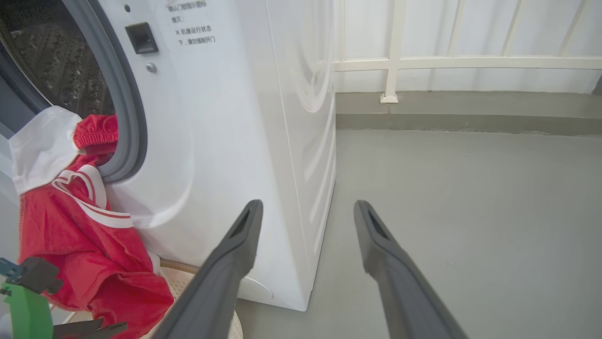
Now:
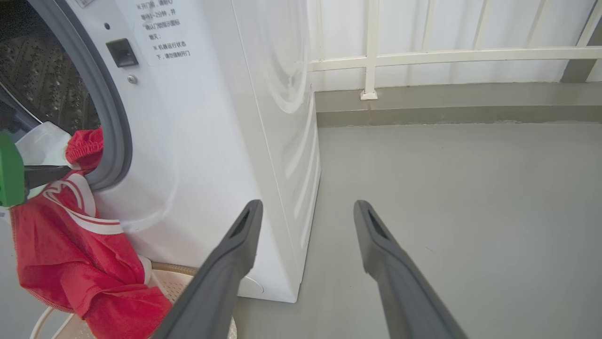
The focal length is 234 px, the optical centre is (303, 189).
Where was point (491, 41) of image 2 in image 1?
[521, 48]
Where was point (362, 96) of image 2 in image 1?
[382, 99]
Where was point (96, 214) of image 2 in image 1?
[107, 207]
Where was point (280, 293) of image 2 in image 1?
[290, 300]
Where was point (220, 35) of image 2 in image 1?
[249, 20]
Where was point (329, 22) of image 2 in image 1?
[352, 22]
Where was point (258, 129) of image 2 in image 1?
[281, 127]
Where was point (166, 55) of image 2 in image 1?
[189, 41]
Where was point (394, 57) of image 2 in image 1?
[418, 60]
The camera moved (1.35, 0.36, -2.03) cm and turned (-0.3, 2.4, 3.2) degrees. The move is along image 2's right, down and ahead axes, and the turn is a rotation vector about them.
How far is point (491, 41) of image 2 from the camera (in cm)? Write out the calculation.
Match in image 1: (521, 48)
Lens distortion: too large to triangulate
Depth ≈ 94.2 cm
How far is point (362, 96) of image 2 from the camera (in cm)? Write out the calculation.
Match in image 1: (382, 99)
Lens distortion: small
With the camera's turn undone = (382, 99) rotated by (0.3, -2.4, -3.2) degrees = (366, 95)
Disparity in x = 366 - 362 = 4 px, too small to triangulate
Depth ≈ 109.8 cm
